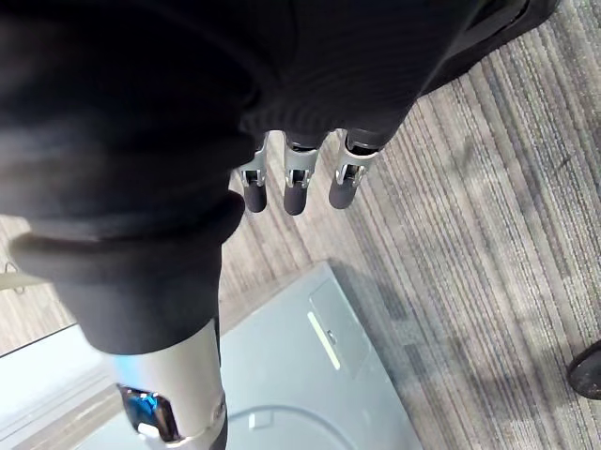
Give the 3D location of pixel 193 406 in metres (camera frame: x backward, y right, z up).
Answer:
(-0.071, -0.025, -0.043)

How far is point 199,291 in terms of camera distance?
2.48 inches

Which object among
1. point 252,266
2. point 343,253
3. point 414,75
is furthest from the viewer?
point 252,266

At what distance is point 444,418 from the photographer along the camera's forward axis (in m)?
0.518

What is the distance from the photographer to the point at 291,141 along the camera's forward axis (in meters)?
0.127

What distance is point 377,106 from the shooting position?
0.241ft

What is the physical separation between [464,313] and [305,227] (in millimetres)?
301

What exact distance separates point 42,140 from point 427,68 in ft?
0.244

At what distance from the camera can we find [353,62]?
0.058 meters

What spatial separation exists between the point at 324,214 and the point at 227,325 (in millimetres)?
271

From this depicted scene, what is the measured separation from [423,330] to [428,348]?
3.5 centimetres

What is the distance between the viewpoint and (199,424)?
0.073 meters

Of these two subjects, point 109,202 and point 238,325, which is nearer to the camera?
point 109,202

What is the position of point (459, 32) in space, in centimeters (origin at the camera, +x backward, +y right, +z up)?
(-5.7, 3.4, 4.2)

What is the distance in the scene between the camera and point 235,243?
67.1 cm

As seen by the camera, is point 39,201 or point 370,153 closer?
point 39,201

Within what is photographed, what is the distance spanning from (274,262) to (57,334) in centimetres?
48.8

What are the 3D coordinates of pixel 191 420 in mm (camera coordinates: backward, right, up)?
(-71, -26, -47)

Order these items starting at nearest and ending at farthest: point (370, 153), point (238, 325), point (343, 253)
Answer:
point (370, 153) → point (238, 325) → point (343, 253)

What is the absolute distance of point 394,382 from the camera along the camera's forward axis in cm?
54.5

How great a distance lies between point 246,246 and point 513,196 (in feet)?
1.617

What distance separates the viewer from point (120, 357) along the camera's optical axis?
0.199ft

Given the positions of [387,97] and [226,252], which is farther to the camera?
[226,252]
